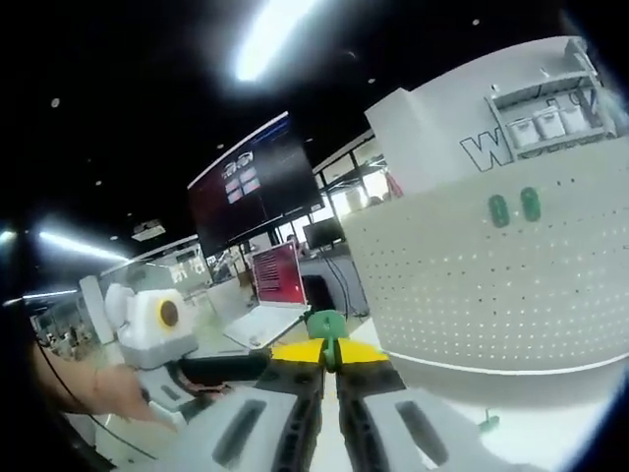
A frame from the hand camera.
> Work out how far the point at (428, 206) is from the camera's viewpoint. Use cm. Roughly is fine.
29 cm
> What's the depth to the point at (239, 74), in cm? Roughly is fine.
126 cm
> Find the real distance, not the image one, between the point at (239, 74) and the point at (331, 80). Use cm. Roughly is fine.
115 cm
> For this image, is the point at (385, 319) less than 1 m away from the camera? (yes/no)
yes
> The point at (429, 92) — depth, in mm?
2007 mm
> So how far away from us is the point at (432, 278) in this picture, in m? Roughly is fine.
0.33 m
